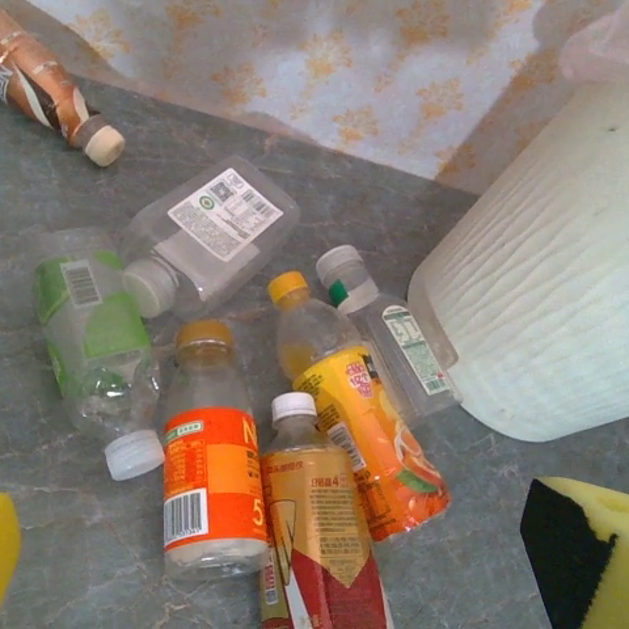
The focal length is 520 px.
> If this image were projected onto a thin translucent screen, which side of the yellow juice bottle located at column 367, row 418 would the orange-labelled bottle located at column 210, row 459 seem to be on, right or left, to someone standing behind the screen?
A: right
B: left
A
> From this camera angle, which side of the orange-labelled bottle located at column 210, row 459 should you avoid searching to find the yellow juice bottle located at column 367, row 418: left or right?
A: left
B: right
A
